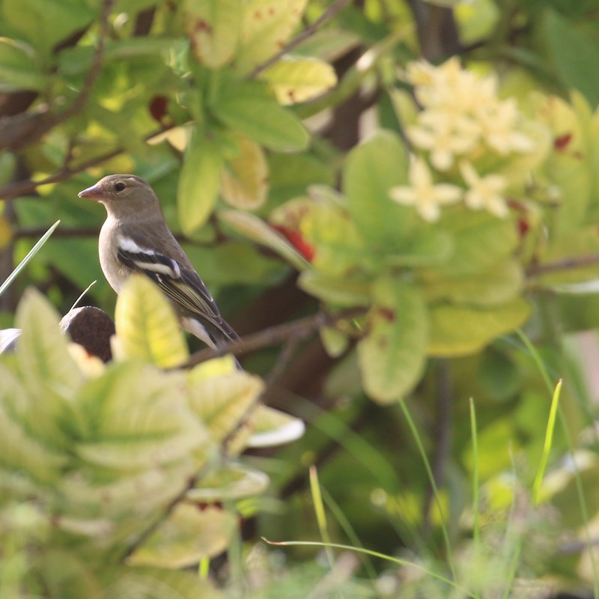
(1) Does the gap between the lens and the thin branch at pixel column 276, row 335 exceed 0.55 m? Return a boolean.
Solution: True
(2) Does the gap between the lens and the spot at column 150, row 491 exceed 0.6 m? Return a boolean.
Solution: True
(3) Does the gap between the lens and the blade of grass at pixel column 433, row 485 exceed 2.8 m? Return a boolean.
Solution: False
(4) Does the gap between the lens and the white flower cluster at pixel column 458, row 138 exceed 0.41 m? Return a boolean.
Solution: True
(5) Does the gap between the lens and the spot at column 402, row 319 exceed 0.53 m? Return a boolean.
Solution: True
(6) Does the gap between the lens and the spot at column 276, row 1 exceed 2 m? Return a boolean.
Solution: False
